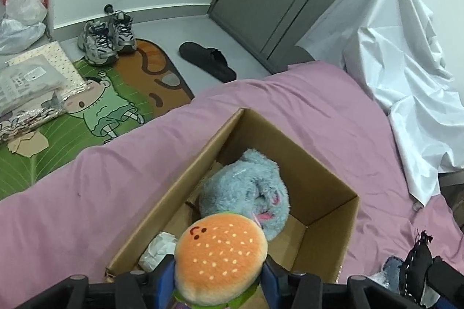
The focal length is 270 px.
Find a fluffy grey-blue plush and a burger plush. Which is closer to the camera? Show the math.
Fluffy grey-blue plush: at (250, 188), depth ≈ 24.0 cm
Burger plush: at (219, 256), depth ≈ 12.6 cm
Compare the depths: 12.6 < 24.0
Closer to the camera: burger plush
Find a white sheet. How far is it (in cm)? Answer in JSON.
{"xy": [376, 32], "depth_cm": 50.8}
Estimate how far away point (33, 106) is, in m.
0.662
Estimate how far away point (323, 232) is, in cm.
27.0
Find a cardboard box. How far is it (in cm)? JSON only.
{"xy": [313, 241], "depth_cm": 28.0}
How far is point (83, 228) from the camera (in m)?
0.228
